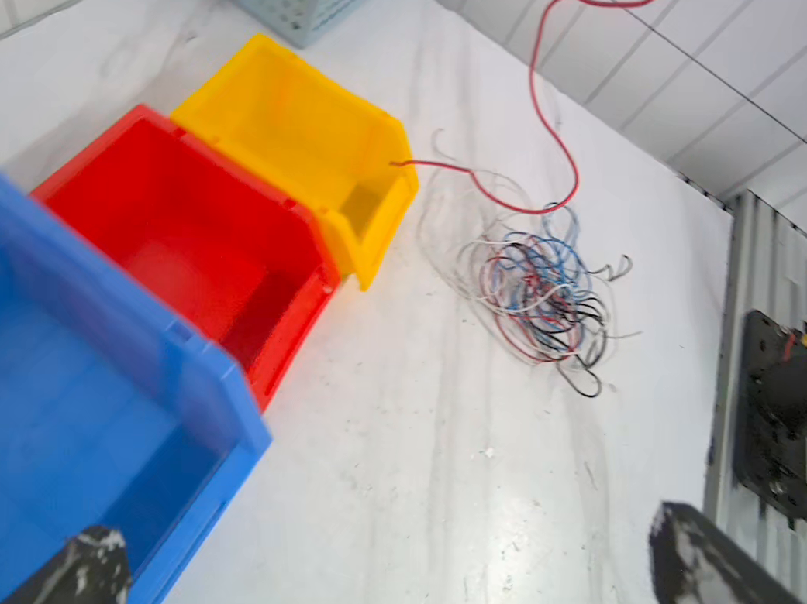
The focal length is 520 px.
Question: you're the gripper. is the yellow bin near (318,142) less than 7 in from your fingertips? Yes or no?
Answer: No.

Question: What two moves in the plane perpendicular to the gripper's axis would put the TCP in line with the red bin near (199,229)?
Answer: Left 4.8 in, down 3.3 in.

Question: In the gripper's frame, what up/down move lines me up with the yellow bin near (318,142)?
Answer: Down 1.7 in.

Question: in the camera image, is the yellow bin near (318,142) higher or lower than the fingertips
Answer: Higher.

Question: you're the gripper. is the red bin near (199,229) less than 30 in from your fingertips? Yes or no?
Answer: Yes.

